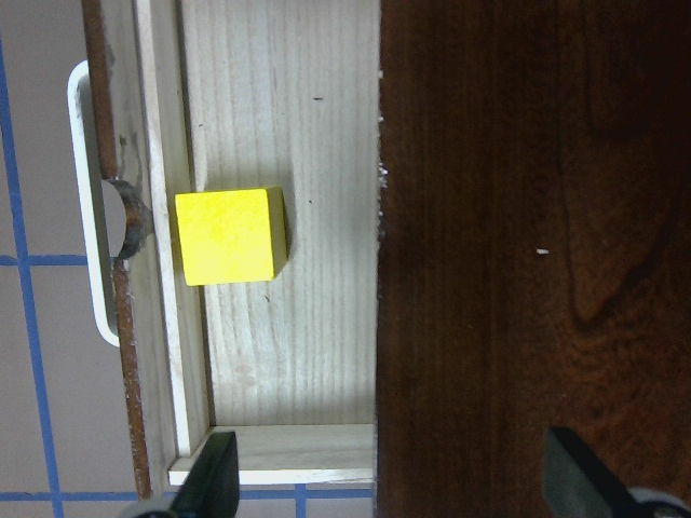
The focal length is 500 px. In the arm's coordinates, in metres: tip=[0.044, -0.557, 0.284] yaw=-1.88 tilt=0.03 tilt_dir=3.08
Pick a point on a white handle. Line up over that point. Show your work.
White handle: at (82, 124)
Going straight down, the gripper lands at: (374, 356)
Error right in the picture ≈ -0.155 m
Error up in the picture ≈ 0.118 m
Picture right, in the arm's axes = (cos(yaw), sin(yaw)) = (cos(-1.88), sin(-1.88)) = (-0.304, -0.953)
Picture up, in the arm's axes = (-sin(yaw), cos(yaw)) = (0.953, -0.304)
Move = error right × picture right + error up × picture up = -0.155 × (-0.304, -0.953) + 0.118 × (0.953, -0.304) = (0.160, 0.112) m
New position = tip + move = (0.044, -0.557) + (0.160, 0.112) = (0.204, -0.445) m
Distance to move = √(0.160² + 0.112²) = 0.195 m
Lined up to begin with (within 0.02 m)? 0.195 ≥ 0.02, so no
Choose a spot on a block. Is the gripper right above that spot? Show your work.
Block: at (231, 229)
Going straight down, the gripper lands at: (374, 356)
Error right in the picture ≈ -0.073 m
Error up in the picture ≈ 0.060 m
Picture right, in the arm's axes = (cos(yaw), sin(yaw)) = (cos(-1.88), sin(-1.88)) = (-0.304, -0.953)
Picture up, in the arm's axes = (-sin(yaw), cos(yaw)) = (0.953, -0.304)
Move = error right × picture right + error up × picture up = -0.073 × (-0.304, -0.953) + 0.060 × (0.953, -0.304) = (0.079, 0.051) m
New position = tip + move = (0.044, -0.557) + (0.079, 0.051) = (0.123, -0.506) m
Distance to move = √(0.079² + 0.051²) = 0.094 m
Lined up (within 0.02 m)? 0.094 ≥ 0.02, so no
